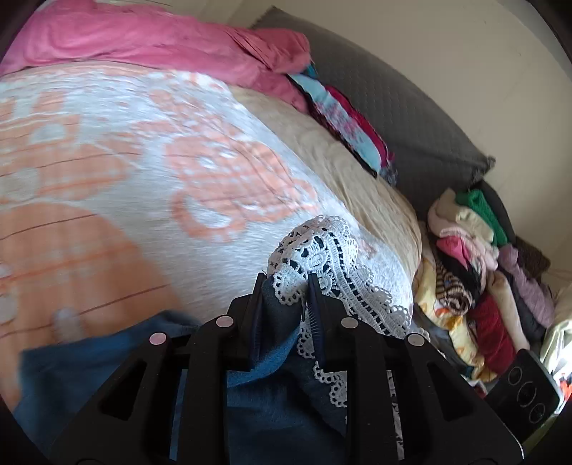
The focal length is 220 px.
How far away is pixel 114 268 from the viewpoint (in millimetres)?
127

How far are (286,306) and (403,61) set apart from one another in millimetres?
1729

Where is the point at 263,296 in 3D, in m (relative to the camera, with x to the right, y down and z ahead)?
(-0.011, 0.032, 0.100)

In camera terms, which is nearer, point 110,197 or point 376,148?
point 110,197

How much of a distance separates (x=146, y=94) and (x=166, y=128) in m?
0.137

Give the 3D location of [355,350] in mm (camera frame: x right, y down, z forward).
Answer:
(23, 41, 64)

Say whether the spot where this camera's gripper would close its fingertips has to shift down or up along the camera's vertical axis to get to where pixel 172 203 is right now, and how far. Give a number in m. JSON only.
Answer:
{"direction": "up", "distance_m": 0.060}

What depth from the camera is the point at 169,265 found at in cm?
16.0

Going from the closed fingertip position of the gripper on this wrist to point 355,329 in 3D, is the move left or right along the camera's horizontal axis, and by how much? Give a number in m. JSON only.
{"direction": "right", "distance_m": 0.026}

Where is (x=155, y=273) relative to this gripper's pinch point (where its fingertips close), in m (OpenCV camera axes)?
(-0.102, 0.000, 0.018)

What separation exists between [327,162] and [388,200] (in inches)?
11.96

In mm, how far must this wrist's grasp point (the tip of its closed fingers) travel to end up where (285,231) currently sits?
145

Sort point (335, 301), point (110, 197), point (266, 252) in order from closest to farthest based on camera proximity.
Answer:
point (335, 301) < point (110, 197) < point (266, 252)

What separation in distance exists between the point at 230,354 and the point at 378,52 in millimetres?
1812

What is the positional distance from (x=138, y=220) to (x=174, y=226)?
0.036 metres

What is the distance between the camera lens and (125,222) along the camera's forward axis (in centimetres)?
15.4

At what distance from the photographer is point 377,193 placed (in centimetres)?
71.2

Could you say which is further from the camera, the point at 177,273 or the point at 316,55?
the point at 316,55

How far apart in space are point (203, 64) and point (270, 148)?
1.382 ft

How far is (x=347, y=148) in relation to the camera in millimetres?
869

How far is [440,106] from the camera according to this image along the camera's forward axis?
100.2 cm

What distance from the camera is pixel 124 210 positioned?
0.159 metres

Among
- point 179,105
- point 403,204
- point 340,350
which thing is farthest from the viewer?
point 403,204

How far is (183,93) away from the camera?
360 millimetres

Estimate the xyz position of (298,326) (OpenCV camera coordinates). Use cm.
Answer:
(0.6, 4.7, 9.9)

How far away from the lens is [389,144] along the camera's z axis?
110.5cm
